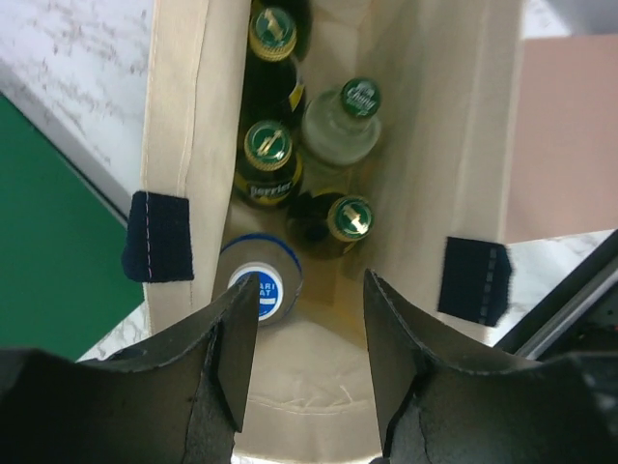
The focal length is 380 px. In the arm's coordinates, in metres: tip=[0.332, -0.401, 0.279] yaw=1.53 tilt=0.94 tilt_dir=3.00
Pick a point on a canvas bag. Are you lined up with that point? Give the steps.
Canvas bag: pixel (442, 57)
Going straight down, the gripper lands at: (293, 270)
Gap right in the image ≈ 0.088 m
Gap up in the image ≈ 0.129 m
Image right, in the arm's axes = (cos(yaw), sin(yaw)) = (cos(1.53), sin(1.53)) = (0.041, 0.999)
Image up, in the arm's axes = (-sin(yaw), cos(yaw)) = (-0.999, 0.041)
Move = gap right × image right + gap up × image up = 0.088 × (0.041, 0.999) + 0.129 × (-0.999, 0.041) = (-0.125, 0.093) m
Goal = tip + move = (0.332, -0.401) + (-0.125, 0.093) = (0.207, -0.308) m
Length of the move = √((-0.125)² + 0.093²) = 0.156 m
Lined up (within 0.02 m)? 0.156 ≥ 0.02, so no
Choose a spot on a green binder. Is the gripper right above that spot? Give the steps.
Green binder: pixel (68, 292)
Going straight down, the gripper lands at: (293, 270)
Gap right in the image ≈ -0.190 m
Gap up in the image ≈ -0.023 m
Image right, in the arm's axes = (cos(yaw), sin(yaw)) = (cos(1.53), sin(1.53)) = (0.041, 0.999)
Image up, in the arm's axes = (-sin(yaw), cos(yaw)) = (-0.999, 0.041)
Move = gap right × image right + gap up × image up = -0.190 × (0.041, 0.999) + (-0.023) × (-0.999, 0.041) = (0.015, -0.191) m
Goal = tip + move = (0.332, -0.401) + (0.015, -0.191) = (0.347, -0.592) m
Length of the move = √(0.015² + (-0.191)²) = 0.192 m
Lined up (within 0.02 m)? 0.192 ≥ 0.02, so no
